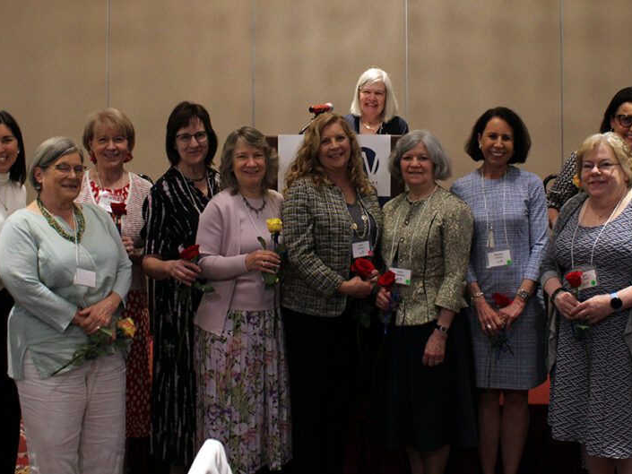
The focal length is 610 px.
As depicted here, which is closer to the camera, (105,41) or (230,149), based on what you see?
(230,149)

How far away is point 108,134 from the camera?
3.15 metres

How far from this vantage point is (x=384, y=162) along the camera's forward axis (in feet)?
9.91

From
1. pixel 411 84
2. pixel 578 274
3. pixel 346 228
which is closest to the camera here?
pixel 578 274

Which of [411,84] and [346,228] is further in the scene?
[411,84]

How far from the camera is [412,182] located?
273 centimetres

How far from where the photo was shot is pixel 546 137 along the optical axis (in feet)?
19.6

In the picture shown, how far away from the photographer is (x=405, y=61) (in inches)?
239

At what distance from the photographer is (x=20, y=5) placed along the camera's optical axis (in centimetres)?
671

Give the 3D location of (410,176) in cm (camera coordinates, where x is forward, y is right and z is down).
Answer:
(273, 42, -27)

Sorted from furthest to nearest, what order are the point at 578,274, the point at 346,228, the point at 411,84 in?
the point at 411,84 → the point at 346,228 → the point at 578,274

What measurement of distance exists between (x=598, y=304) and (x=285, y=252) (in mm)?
1293

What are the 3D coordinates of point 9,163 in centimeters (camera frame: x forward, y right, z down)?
(286, -138, -33)

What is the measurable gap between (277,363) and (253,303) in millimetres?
289

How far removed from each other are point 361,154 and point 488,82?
12.1 feet

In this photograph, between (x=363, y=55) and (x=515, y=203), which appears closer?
(x=515, y=203)

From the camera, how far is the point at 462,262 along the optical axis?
2607 millimetres

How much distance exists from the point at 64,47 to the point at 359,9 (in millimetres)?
3147

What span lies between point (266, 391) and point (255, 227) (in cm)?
72

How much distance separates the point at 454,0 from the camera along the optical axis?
602 centimetres

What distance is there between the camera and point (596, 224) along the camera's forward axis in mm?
2368

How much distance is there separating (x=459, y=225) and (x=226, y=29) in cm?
454

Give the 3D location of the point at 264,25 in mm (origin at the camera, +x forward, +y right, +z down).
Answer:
(6293, -515, -2152)
